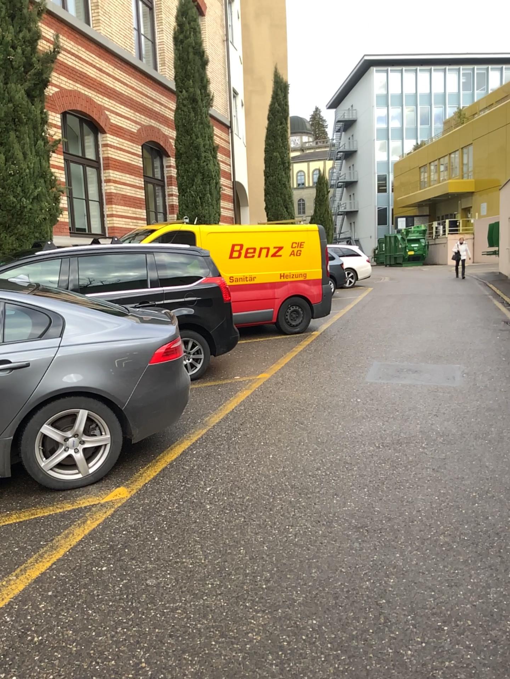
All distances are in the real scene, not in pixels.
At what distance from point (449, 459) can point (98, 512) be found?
2.39 metres

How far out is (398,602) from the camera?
8.04 feet

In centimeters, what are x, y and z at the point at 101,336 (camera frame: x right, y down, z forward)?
(-106, 3, 391)

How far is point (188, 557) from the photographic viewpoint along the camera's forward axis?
2.86 meters

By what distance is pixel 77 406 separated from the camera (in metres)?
3.68

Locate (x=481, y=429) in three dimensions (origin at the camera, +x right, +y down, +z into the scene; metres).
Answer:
(1.79, 0.77, 4.45)

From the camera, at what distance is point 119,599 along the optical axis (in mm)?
2533

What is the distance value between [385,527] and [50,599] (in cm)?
173

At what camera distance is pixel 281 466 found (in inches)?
157

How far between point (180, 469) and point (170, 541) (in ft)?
3.20

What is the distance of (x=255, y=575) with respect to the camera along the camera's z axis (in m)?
2.67

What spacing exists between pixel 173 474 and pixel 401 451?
66.1 inches

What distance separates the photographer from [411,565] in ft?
8.93

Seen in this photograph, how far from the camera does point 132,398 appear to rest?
12.7 ft

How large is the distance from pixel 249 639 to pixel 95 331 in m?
2.43

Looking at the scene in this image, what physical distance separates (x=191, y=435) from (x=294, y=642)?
2555 millimetres

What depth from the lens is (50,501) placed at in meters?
3.52

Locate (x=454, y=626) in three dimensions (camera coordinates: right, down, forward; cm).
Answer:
(82, 120, 229)
